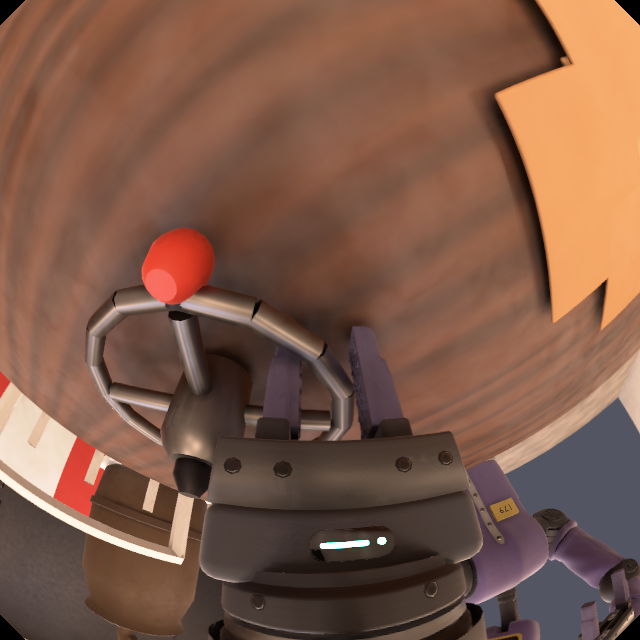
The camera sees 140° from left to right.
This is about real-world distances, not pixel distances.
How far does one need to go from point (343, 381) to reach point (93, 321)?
11.7 cm

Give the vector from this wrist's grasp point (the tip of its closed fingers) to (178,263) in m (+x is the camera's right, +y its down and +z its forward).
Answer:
(-0.046, -0.026, -0.059)

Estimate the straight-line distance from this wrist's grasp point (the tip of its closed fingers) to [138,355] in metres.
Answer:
0.124

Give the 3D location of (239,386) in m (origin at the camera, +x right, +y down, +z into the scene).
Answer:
(-0.043, 0.035, 0.132)

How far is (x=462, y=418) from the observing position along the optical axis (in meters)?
0.202

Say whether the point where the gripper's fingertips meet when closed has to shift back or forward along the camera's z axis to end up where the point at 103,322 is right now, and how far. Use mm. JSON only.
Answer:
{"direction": "back", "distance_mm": 44}

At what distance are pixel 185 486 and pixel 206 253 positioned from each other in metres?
0.099

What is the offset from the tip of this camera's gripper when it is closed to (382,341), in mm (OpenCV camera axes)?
(31, 3, 10)

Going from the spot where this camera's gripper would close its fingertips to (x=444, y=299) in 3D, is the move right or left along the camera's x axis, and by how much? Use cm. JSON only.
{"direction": "right", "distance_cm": 6.1}

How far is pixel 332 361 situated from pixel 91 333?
0.370 ft

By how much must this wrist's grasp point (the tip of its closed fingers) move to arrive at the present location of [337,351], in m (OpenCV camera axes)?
(0.007, 0.008, 0.014)

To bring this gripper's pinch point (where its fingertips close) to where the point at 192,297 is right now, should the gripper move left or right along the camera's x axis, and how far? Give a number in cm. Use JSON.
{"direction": "left", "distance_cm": 4.7}

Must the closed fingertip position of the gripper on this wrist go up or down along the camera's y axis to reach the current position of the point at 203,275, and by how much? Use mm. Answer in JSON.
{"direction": "up", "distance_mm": 24}

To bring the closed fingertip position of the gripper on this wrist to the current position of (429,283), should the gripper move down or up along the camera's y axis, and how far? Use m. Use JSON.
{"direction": "up", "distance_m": 0.027}

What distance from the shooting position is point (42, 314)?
11.9 cm

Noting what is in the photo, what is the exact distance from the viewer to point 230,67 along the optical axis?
6.0 cm

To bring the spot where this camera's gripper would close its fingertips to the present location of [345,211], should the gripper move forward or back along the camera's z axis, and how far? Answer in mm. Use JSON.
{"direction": "back", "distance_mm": 32}

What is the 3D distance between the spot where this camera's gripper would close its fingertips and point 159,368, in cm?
11.5

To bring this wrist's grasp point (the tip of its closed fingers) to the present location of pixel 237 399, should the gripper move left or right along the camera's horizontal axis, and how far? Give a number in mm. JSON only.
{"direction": "left", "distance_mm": 45}

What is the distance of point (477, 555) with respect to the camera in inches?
9.42
